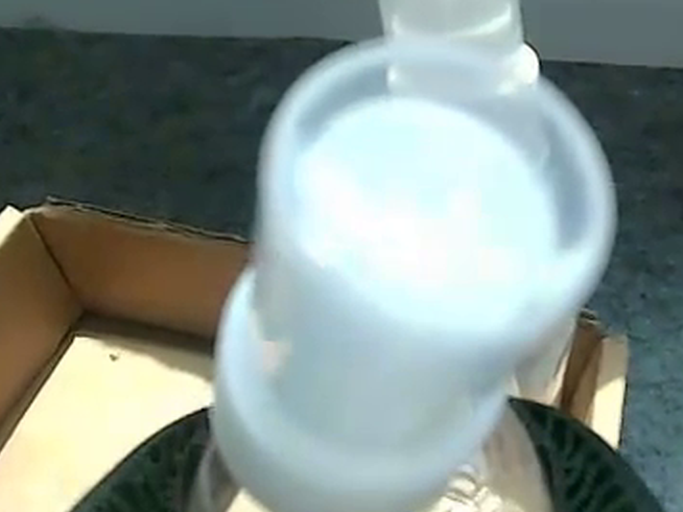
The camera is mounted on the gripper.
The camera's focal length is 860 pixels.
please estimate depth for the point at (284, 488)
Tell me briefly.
Relative to the camera, the point at (284, 488) sits at a depth of 10.3 cm.

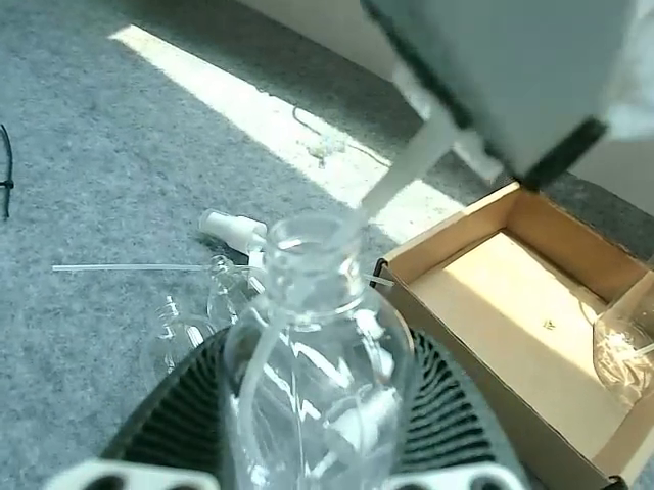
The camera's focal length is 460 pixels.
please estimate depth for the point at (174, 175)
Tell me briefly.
Relative to the camera, the point at (174, 175) sits at a depth of 34.7 cm.

